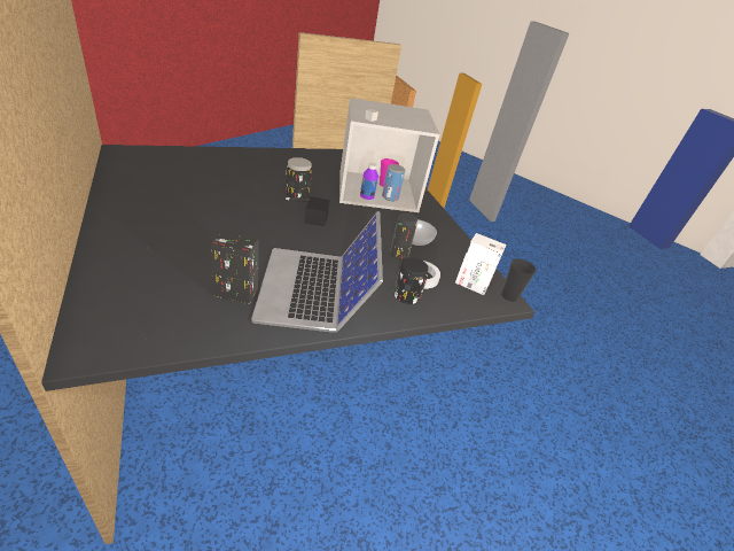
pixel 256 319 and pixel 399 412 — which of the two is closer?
pixel 256 319

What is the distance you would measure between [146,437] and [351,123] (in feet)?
4.262

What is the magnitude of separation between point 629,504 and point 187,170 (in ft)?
6.765

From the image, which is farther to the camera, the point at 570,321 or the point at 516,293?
the point at 570,321

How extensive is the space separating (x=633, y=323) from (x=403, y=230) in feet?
6.412

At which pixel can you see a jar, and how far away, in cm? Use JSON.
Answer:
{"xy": [411, 280], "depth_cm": 115.2}

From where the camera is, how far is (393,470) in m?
1.603

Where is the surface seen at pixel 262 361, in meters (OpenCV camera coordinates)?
(-0.455, 0.370, 1.895)

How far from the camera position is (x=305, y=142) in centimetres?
282.8

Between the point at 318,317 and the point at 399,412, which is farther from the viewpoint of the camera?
the point at 399,412

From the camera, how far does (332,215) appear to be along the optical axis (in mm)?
1516

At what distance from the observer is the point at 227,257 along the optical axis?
1027 mm

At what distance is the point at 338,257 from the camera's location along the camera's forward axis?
130.7 cm

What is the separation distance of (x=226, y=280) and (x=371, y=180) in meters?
0.715

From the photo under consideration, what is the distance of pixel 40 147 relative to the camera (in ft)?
3.172

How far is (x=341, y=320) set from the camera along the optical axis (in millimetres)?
1064

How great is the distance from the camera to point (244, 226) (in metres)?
1.376

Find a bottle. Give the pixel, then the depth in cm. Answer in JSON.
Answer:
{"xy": [369, 181], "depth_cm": 158.0}

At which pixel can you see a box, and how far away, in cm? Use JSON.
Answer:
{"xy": [479, 263], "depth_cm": 125.0}

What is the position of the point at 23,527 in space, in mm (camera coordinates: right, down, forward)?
(-1005, 737, 1280)
